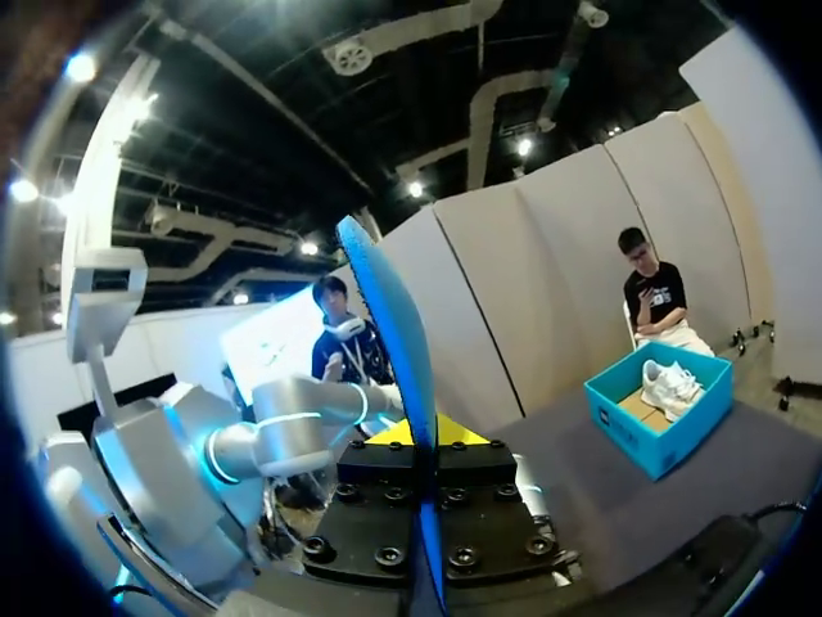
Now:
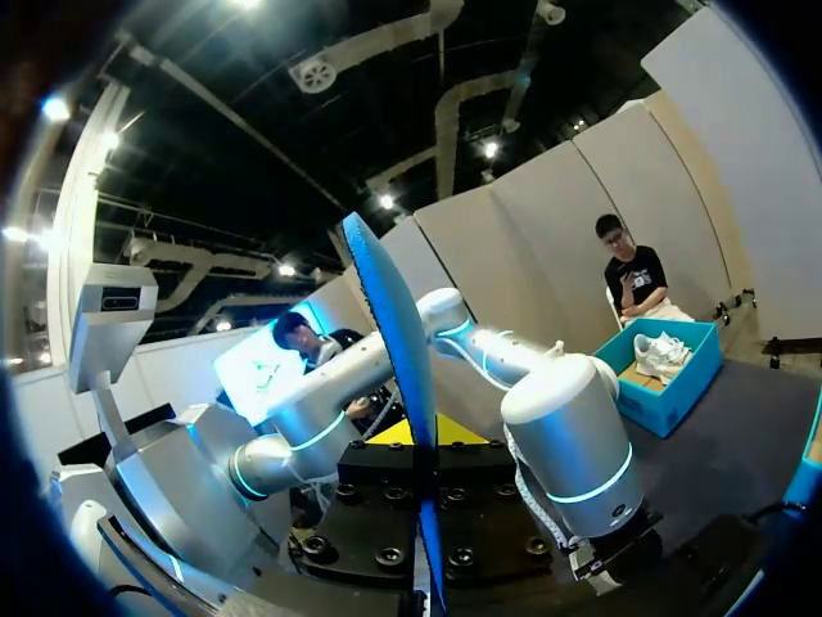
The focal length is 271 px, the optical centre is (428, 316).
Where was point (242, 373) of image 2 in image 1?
[246, 350]
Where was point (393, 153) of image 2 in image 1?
[425, 142]
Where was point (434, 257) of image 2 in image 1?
[451, 251]
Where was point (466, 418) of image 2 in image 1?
[467, 418]
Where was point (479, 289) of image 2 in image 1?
[493, 289]
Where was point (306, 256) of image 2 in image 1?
[329, 236]
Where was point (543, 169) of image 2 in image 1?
[573, 171]
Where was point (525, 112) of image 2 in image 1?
[562, 112]
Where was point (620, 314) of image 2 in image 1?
[635, 330]
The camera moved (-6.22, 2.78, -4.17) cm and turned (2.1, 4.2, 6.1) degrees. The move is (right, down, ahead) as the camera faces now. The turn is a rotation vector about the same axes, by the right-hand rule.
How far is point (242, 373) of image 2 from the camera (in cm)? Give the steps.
In image 1: (246, 350)
Lens distortion: too large to triangulate
Estimated depth ≈ 178.9 cm
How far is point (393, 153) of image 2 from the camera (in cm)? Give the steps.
In image 1: (425, 142)
Lens distortion: too large to triangulate
Estimated depth ≈ 450.9 cm
